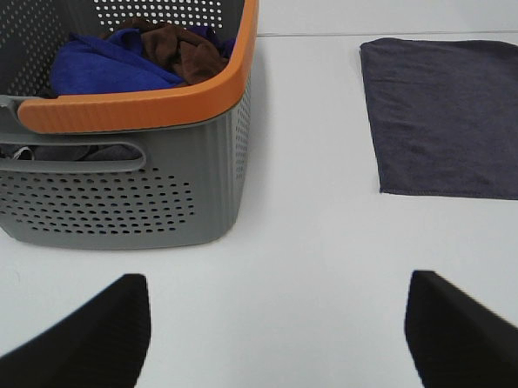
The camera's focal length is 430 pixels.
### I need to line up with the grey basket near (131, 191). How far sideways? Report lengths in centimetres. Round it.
11 cm to the left

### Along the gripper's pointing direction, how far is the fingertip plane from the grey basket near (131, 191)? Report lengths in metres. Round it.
0.23 m

